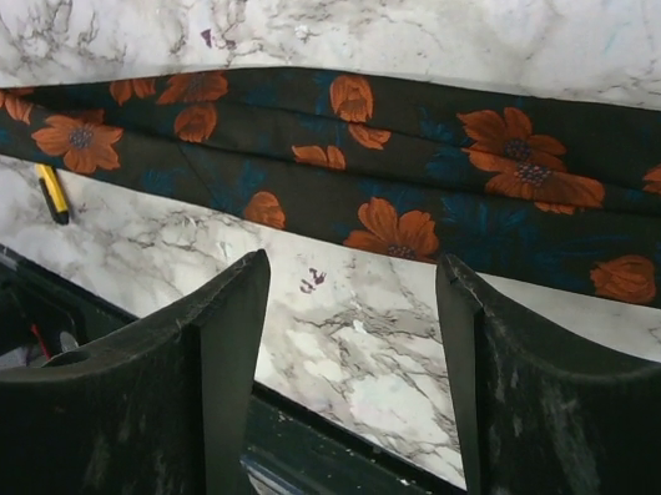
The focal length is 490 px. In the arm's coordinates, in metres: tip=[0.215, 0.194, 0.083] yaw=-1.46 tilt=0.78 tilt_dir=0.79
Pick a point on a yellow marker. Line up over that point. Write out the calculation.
Yellow marker: pixel (48, 178)
Where the gripper would land: (434, 211)
Gap right in the image ≈ -0.316 m
Gap up in the image ≈ -0.023 m (measured in the arm's xy plane; from this camera angle, the point appears above the landing spot)
Image right, in the arm's axes = (cos(yaw), sin(yaw)) = (cos(-1.46), sin(-1.46)) = (0.111, -0.994)
Image up, in the arm's axes = (-sin(yaw), cos(yaw)) = (0.994, 0.111)
Move = gap right × image right + gap up × image up = -0.316 × (0.111, -0.994) + (-0.023) × (0.994, 0.111) = (-0.058, 0.312) m
New position = tip + move = (0.215, 0.194) + (-0.058, 0.312) = (0.157, 0.506) m
Length of the move = √((-0.058)² + 0.312²) = 0.317 m
Already lined up (within 0.02 m)? 0.317 ≥ 0.02, so no
